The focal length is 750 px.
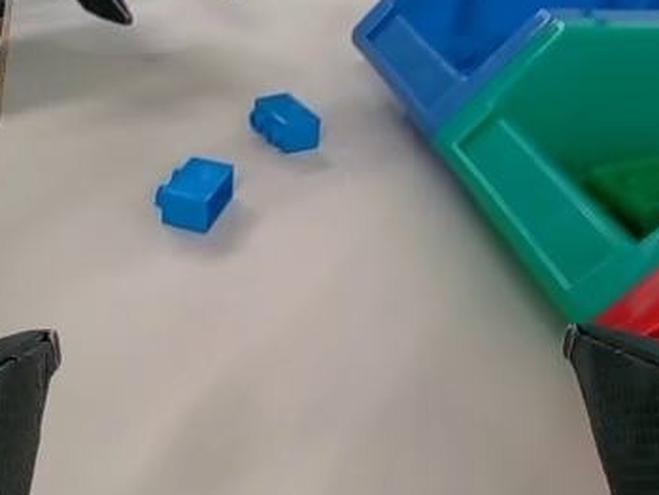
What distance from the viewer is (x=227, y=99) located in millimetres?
390

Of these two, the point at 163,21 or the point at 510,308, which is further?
the point at 163,21

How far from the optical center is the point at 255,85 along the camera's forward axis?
0.406 metres

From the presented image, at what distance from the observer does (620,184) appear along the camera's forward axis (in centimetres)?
30.4

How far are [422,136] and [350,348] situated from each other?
0.161m

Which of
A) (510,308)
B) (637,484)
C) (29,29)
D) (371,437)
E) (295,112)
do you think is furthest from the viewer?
(29,29)

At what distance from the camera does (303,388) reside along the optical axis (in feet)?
0.750

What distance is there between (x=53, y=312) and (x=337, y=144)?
0.549ft

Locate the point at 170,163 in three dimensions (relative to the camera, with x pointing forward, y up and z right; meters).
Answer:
(0.332, 0.038, -0.071)

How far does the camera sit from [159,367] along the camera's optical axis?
0.230 metres

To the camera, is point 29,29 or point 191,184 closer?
point 191,184

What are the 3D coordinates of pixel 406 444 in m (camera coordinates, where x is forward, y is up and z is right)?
(0.215, -0.057, 0.022)

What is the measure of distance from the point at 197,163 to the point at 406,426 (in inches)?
5.59

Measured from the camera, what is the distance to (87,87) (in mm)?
385

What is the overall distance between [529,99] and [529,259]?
3.12 inches

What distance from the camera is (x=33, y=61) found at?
40.3 cm

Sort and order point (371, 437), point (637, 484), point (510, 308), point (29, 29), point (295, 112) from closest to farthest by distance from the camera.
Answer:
point (637, 484) → point (371, 437) → point (510, 308) → point (295, 112) → point (29, 29)

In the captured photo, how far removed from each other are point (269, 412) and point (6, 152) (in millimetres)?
188

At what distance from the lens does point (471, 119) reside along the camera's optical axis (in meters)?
0.300

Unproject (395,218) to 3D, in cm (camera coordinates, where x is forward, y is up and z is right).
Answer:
(31.2, 1.2, 2.7)

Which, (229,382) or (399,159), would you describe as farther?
(399,159)

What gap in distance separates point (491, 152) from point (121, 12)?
203 mm

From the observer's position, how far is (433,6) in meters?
0.401
